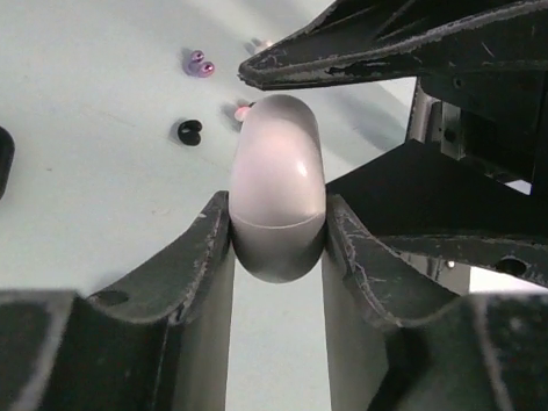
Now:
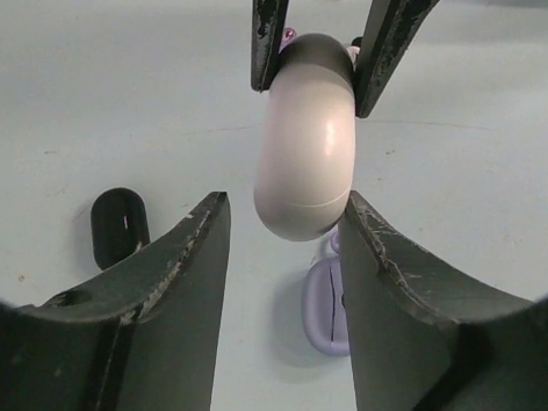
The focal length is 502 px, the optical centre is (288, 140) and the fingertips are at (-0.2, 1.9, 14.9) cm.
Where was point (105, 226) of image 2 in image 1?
out of view
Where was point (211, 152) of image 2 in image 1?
[98, 133]
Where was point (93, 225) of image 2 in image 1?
out of view
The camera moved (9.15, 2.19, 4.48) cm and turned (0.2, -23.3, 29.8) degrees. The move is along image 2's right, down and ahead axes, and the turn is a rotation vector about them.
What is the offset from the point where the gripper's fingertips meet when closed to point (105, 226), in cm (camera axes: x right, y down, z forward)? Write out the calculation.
In image 1: out of view, so can't triangulate
Estimated depth ≈ 35.6 cm
Right of the camera ≈ -13.1 cm
Down from the camera ≈ 6.2 cm
Offset = (right, down, depth) − fingertips = (-13.1, 6.2, 35.6) − (-0.2, 1.9, 14.9) = (-12.9, 4.3, 20.7) cm
Between the fingers? no
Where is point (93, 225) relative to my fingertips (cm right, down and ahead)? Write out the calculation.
In image 1: out of view, so can't triangulate
Estimated depth ≈ 36.2 cm
Right of the camera = (x − centre x) × depth / focal length = (93 − 288) × 36.2 / 502 = -14.1 cm
Down from the camera = (y − centre y) × depth / focal length = (225 − 140) × 36.2 / 502 = 6.1 cm
Offset = (right, down, depth) − fingertips = (-14.1, 6.1, 36.2) − (-0.2, 1.9, 14.9) = (-13.9, 4.2, 21.3) cm
Between the fingers? no
